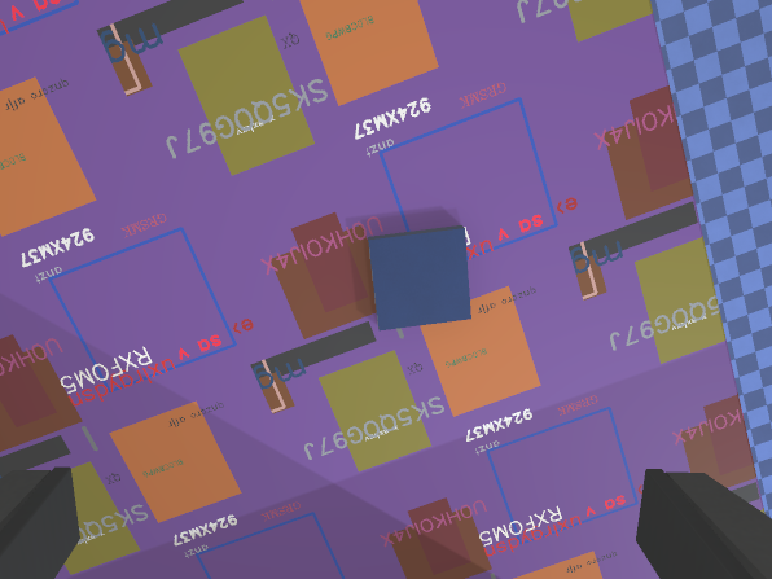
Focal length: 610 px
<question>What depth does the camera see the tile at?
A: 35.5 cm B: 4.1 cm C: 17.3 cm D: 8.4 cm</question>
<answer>A</answer>
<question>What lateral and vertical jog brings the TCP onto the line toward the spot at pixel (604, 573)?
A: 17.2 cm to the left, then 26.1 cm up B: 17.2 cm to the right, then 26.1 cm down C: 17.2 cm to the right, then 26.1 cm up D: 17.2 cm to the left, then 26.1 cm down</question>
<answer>B</answer>
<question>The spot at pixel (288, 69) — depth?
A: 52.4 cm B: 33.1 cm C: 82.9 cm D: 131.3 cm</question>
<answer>B</answer>
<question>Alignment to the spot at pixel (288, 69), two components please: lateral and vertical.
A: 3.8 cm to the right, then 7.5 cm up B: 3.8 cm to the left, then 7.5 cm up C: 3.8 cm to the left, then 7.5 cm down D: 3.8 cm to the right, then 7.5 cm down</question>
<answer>B</answer>
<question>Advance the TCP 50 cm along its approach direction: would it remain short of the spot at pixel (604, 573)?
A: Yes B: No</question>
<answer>B</answer>
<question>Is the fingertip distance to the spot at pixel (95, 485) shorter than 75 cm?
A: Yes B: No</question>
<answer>A</answer>
